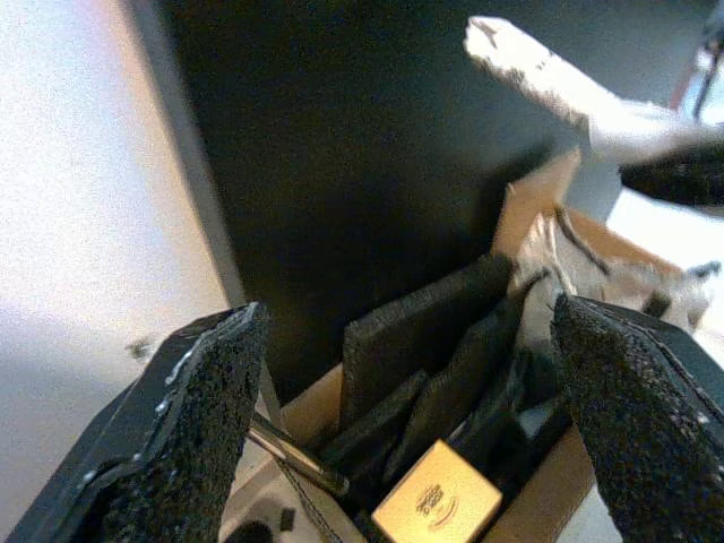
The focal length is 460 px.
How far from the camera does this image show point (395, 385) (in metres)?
0.506

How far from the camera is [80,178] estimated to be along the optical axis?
285 millimetres

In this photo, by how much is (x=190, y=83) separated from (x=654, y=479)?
0.220 metres

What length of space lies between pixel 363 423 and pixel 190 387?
0.439 m

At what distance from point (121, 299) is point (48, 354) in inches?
2.48

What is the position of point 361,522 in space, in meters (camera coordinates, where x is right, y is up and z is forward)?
(-0.005, -0.242, 0.440)

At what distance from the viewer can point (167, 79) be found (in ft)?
0.668

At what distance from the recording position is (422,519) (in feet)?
1.417

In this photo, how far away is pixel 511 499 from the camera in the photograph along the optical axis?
50.7cm

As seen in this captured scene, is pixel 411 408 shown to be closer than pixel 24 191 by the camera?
No

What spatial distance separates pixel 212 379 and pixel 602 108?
21.5cm

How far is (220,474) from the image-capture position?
8.1cm

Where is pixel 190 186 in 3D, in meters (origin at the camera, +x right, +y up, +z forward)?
(-0.097, 0.047, 0.251)

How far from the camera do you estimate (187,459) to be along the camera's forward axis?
2.64 inches

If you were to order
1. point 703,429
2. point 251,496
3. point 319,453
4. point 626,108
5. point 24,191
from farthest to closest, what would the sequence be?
1. point 251,496
2. point 319,453
3. point 24,191
4. point 626,108
5. point 703,429

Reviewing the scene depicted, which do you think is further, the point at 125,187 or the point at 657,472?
the point at 125,187

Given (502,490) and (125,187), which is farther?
(502,490)

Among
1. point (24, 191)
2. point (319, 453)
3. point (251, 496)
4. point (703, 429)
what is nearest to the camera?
point (703, 429)

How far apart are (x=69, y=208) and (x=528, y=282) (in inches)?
19.04

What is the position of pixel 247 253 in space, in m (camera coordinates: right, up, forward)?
(-0.076, 0.011, 0.292)

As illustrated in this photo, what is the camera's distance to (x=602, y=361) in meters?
0.084

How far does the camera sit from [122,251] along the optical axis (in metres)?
0.334

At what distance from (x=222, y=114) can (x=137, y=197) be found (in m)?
0.129
